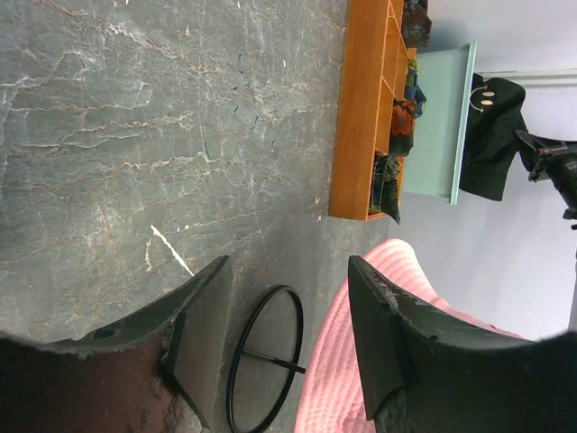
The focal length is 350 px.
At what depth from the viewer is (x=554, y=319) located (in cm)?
76.6

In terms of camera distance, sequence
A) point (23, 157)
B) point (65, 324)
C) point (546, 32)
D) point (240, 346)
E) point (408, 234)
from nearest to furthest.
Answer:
point (23, 157), point (65, 324), point (240, 346), point (546, 32), point (408, 234)

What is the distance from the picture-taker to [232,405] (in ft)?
0.93

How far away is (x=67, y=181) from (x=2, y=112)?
0.03 m

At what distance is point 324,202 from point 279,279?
129 millimetres

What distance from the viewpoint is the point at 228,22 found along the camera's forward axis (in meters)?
0.23

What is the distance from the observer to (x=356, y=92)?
422 mm

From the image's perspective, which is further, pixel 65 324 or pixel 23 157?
pixel 65 324

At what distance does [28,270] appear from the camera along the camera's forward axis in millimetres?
135

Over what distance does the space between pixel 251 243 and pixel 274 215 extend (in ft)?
0.13

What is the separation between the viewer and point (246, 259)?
0.28 metres

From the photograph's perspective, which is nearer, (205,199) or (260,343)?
(205,199)

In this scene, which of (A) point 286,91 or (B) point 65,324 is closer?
(B) point 65,324

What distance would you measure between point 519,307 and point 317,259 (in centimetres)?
62.2

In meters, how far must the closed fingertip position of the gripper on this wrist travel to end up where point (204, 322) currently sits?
0.06

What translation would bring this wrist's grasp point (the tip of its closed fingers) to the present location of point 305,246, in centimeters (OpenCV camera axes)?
(1.5, 1.5, 24.2)

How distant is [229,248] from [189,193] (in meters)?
0.06

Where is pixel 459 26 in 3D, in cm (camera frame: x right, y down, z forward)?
(29.7, -34.1, 62.7)

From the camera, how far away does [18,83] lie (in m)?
0.12

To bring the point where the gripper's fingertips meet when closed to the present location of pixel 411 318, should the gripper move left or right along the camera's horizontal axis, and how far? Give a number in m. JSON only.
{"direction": "right", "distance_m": 0.030}

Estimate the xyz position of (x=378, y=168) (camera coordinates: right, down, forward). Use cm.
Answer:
(10.5, -6.0, 44.1)

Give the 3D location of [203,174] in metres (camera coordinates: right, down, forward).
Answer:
(-0.057, -0.026, 0.222)

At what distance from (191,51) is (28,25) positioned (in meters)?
0.09

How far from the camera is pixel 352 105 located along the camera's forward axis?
425mm

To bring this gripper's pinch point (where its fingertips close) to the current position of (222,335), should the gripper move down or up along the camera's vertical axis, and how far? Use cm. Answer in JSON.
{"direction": "down", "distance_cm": 2.3}

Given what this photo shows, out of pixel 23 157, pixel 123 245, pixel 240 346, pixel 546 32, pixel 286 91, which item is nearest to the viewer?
pixel 23 157

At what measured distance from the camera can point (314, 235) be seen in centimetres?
41.1
